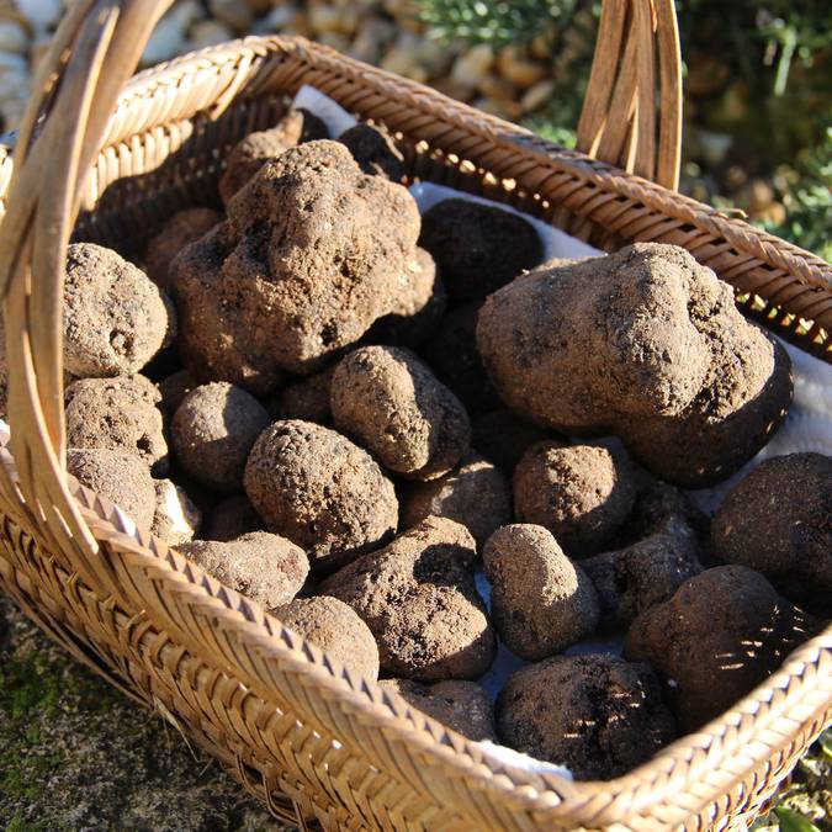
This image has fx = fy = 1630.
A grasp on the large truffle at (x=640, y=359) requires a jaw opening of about 6 cm.
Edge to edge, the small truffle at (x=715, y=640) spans 4 cm.
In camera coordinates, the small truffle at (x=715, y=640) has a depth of 46 cm.
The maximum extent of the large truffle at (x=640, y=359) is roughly 10 cm.
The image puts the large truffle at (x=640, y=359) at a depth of 50 cm.
